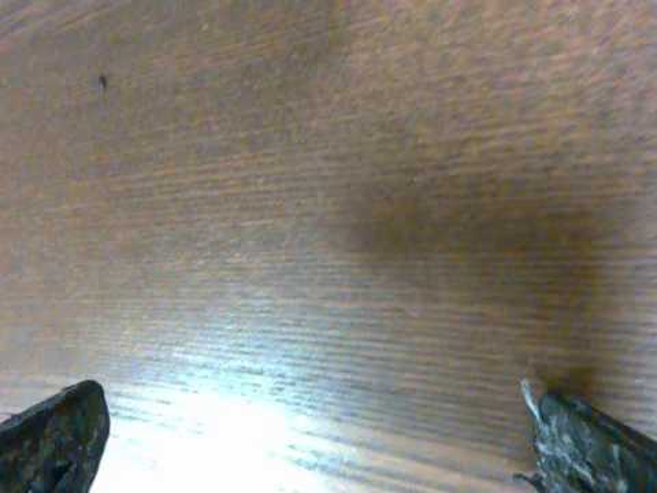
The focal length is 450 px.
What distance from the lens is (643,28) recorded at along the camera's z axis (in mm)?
82

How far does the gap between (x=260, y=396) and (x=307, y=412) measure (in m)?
0.016

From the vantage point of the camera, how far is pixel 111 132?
14.8 cm

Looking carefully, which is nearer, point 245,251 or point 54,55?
point 245,251

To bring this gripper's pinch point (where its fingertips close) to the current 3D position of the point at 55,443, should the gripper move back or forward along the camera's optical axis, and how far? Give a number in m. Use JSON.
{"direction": "back", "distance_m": 0.018}

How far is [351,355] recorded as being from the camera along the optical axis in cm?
11.8

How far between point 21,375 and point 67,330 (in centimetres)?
4.4

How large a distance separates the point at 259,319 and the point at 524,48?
95 mm

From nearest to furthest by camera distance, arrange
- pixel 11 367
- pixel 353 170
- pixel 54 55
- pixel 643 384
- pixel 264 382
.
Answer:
pixel 643 384 < pixel 353 170 < pixel 264 382 < pixel 54 55 < pixel 11 367

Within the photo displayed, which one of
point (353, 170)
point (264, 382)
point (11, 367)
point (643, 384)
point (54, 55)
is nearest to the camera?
point (643, 384)

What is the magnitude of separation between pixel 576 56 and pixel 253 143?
0.079 meters

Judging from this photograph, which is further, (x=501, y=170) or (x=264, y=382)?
(x=264, y=382)

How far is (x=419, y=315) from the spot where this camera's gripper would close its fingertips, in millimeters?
32

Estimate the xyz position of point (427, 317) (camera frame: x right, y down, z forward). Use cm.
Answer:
(2.4, 1.7, 10.8)

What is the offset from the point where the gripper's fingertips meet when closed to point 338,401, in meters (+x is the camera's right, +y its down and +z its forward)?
(0.004, 0.008, 0.027)

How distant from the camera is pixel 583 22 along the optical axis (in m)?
0.086

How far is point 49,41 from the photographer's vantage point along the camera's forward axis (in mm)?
157

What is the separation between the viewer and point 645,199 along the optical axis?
3.36 inches

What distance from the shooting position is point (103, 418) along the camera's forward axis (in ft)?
0.305

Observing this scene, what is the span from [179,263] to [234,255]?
0.88 inches

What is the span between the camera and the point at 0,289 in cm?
19.1

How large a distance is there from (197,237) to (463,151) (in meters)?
0.082

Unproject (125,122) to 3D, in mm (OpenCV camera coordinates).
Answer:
(-67, -41, 145)

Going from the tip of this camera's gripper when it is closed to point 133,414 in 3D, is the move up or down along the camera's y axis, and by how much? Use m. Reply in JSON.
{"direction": "down", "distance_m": 0.027}

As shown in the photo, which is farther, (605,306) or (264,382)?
(264,382)

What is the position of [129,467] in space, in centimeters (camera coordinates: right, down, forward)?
(-7.5, 8.4, 16.6)

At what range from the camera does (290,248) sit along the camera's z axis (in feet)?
0.402
